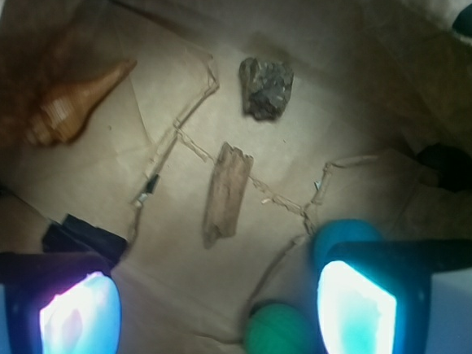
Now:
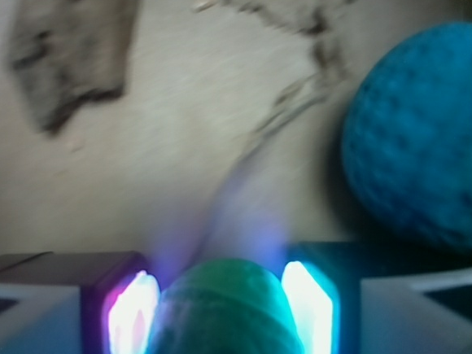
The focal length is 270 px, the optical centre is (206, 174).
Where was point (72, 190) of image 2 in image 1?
[213, 267]
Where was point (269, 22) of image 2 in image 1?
[289, 210]
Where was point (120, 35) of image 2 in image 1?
[235, 215]
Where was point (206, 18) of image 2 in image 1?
[266, 208]
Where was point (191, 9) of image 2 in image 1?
[260, 204]
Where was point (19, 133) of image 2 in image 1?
[193, 245]
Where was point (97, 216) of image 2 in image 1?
[222, 277]
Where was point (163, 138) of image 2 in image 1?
[248, 250]
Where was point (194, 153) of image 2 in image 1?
[258, 256]
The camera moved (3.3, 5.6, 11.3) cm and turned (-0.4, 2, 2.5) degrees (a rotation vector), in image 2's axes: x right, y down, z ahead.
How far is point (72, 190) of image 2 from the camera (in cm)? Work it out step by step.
Match in image 1: (213, 267)
Lens distortion: small
With the camera's turn undone = (213, 267) rotated by (0.4, -2, -2.5) degrees = (208, 265)
Parallax in x = 208 - 72 = 136 px
Pixels from centre = 208 - 206 = 2 px
Depth = (focal length * move right - pixels from centre * move ahead) / parallax = (270 * 3.3 - 2 * 11.3) / 136 = (891 - 22.6) / 136 = 868.4 / 136 = 6.4 cm
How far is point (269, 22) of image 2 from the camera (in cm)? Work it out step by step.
Match in image 1: (289, 210)
Lens distortion: too large to triangulate
Depth ≈ 6.2 cm
